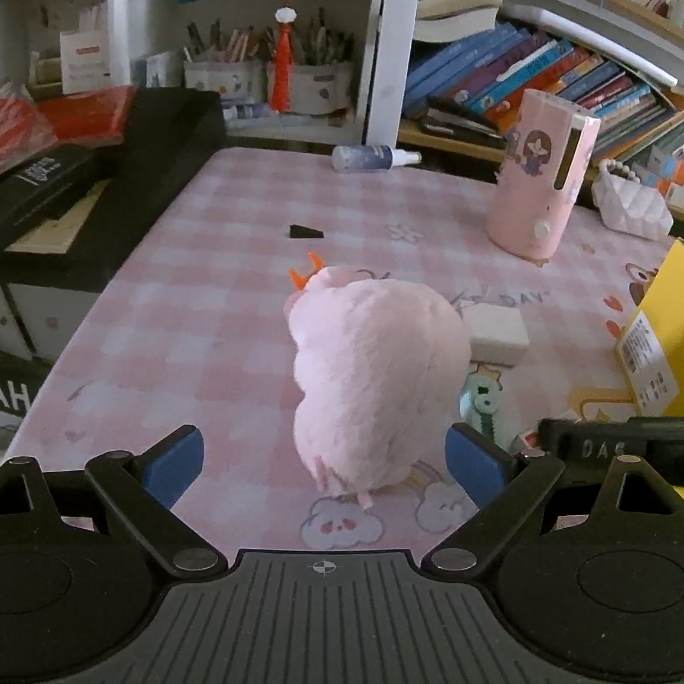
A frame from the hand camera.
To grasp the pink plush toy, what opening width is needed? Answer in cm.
7.6
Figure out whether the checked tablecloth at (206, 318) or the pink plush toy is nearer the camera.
pink plush toy
